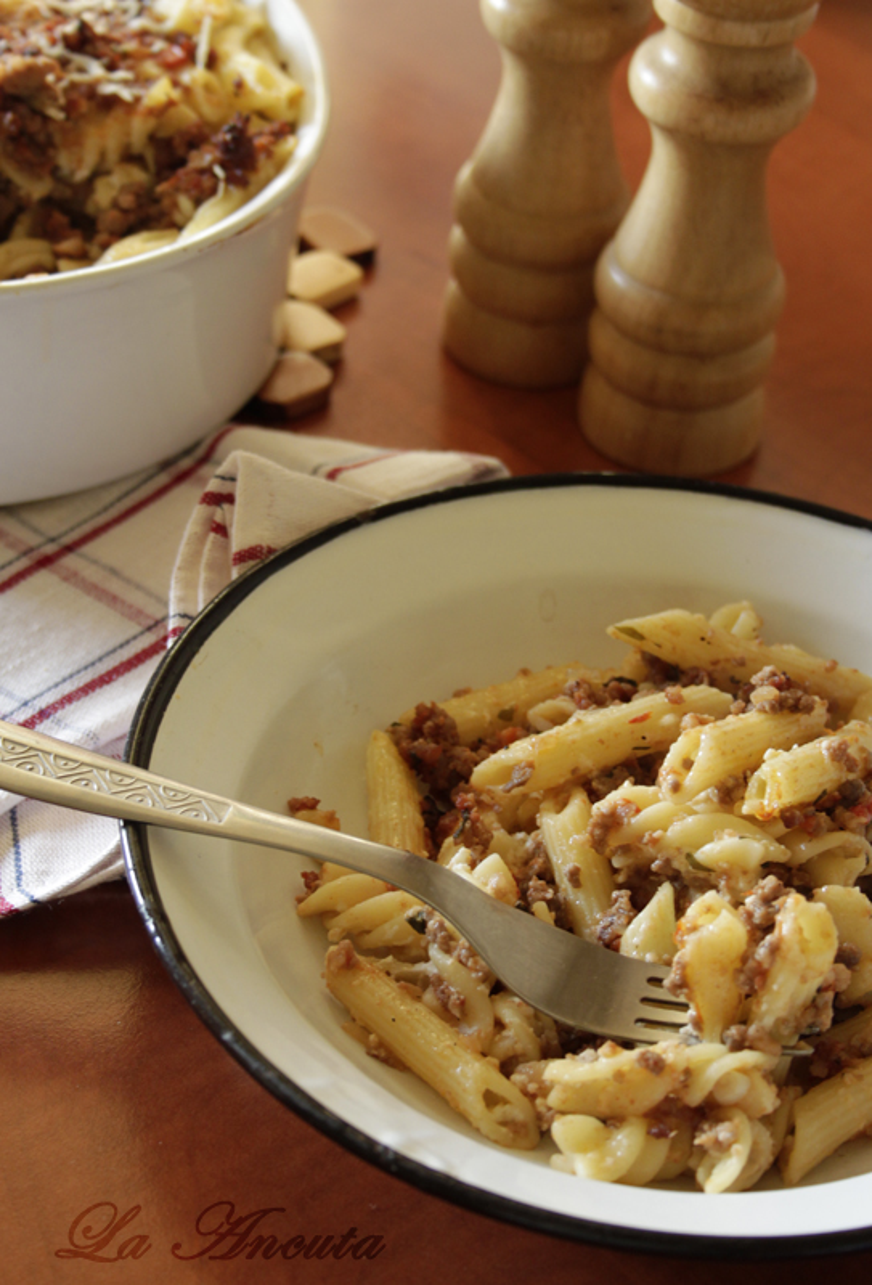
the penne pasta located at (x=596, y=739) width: 11 mm.
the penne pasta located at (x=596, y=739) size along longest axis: 50 mm.
